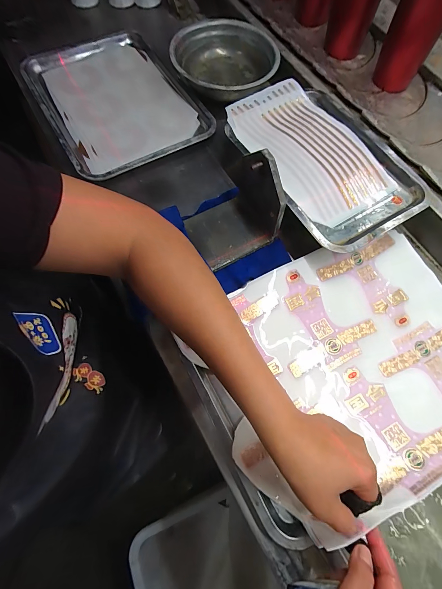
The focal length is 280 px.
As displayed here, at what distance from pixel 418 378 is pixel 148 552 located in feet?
2.463

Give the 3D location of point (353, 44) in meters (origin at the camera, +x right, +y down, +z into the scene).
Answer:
(0.291, -0.545, 0.605)

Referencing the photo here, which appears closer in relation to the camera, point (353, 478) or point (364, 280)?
point (353, 478)

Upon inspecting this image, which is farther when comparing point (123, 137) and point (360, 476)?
point (123, 137)

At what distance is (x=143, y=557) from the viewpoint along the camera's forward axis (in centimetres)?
67.2

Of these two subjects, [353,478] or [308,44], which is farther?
[308,44]

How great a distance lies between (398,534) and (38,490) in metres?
0.400

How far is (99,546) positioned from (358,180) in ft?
4.198

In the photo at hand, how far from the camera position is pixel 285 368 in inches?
14.51

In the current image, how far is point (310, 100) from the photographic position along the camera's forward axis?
19.29 inches

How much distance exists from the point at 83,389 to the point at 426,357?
43.5 centimetres

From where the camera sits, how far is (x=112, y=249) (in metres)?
0.237

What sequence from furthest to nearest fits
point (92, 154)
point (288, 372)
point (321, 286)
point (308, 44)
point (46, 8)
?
point (46, 8)
point (308, 44)
point (92, 154)
point (321, 286)
point (288, 372)

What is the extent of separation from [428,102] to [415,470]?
25.23 inches

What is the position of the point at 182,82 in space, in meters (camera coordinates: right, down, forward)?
(-0.070, -0.401, 0.550)

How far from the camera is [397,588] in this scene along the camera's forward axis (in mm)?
226

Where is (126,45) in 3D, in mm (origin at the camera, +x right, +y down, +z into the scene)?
(-199, -534, 635)

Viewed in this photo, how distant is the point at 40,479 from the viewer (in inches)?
9.47

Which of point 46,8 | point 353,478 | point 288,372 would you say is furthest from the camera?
point 46,8

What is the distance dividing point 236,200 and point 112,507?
3.601 ft

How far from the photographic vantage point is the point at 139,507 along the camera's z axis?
0.979 metres

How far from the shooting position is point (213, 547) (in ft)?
2.464

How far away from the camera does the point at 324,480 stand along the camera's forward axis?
221 millimetres
